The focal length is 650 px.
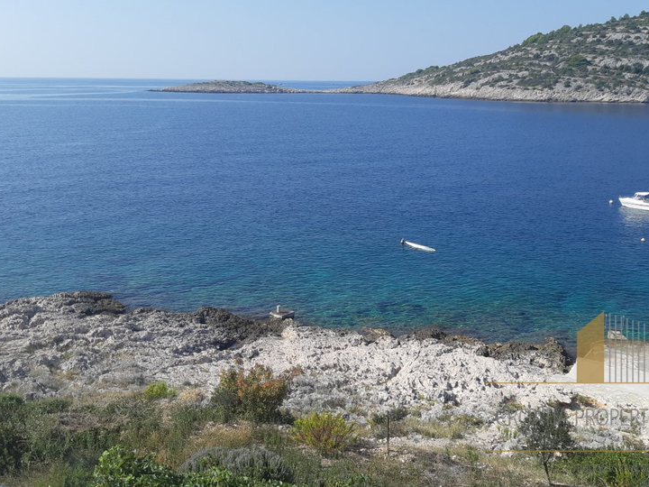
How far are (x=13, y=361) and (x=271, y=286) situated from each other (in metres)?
14.6

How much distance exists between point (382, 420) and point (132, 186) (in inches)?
1858

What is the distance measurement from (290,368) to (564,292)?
56.9 feet

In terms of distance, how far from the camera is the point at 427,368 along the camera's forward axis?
23.5 m

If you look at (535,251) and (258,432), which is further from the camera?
(535,251)

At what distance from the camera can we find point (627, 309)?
3156 cm

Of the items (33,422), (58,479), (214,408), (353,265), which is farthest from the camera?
(353,265)

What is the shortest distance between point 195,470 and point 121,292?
78.2 feet

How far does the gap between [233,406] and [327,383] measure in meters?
5.12

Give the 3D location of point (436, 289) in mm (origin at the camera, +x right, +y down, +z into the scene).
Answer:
(6052, 2458, 34861)

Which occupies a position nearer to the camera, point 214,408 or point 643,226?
point 214,408

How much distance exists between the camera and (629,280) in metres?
36.1

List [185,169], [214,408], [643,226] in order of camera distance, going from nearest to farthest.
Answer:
1. [214,408]
2. [643,226]
3. [185,169]

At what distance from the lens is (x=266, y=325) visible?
97.4 ft

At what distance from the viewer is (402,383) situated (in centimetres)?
2219

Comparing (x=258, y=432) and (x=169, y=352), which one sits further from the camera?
(x=169, y=352)

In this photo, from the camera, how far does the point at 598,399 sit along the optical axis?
20634mm

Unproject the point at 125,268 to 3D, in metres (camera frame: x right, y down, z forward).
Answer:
(-11.51, 1.44, 37.37)

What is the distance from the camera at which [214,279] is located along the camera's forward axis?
118ft

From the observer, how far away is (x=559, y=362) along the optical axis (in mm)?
25651

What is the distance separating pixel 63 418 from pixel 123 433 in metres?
2.08

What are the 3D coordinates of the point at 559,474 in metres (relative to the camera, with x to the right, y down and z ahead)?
(5.00, 4.93, 13.77)

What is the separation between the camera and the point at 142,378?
22.5m
